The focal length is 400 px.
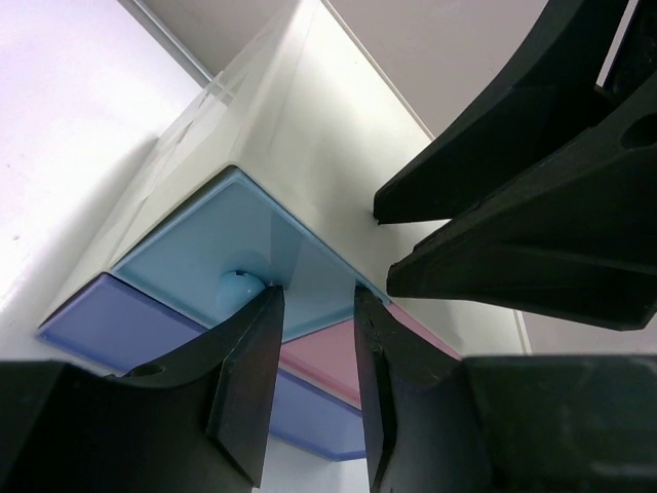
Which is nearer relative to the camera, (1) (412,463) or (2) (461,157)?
(1) (412,463)

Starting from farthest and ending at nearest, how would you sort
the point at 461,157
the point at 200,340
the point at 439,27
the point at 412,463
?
the point at 439,27
the point at 461,157
the point at 200,340
the point at 412,463

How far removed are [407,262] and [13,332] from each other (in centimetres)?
18.6

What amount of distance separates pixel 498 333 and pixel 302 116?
162mm

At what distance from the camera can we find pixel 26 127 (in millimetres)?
230

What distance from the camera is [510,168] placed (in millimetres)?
157

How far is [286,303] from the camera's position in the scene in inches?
6.08

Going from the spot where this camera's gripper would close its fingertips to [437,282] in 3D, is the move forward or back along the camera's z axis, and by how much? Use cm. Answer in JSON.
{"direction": "back", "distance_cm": 1.9}

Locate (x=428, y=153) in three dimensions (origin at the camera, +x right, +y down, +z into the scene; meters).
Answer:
(0.037, -0.036, 0.155)

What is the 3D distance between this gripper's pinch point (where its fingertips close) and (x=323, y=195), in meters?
0.038

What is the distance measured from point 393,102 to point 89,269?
193 millimetres

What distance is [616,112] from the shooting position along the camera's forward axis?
10.0cm

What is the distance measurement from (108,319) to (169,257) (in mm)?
59

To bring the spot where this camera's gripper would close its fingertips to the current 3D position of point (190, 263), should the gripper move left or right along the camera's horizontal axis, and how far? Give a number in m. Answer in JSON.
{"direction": "left", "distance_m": 0.043}

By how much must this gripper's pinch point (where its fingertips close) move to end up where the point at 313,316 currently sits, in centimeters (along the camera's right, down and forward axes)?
(-0.1, 0.9, 1.0)

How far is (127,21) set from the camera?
1.080 feet

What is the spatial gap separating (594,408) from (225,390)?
0.216 feet

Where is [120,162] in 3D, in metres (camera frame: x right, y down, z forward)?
(-0.142, -0.057, 0.269)

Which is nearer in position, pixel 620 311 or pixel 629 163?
pixel 629 163

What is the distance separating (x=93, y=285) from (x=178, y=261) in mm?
42

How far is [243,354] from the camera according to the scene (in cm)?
9.1

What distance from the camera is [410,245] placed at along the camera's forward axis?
18.3cm

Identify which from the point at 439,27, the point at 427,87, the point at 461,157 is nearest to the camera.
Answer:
the point at 461,157

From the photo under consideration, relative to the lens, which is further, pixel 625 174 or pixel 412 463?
pixel 625 174

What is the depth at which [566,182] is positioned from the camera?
10.2 cm

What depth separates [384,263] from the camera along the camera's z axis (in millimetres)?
154

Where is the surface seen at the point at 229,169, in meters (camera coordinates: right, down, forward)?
(-0.028, -0.021, 0.110)
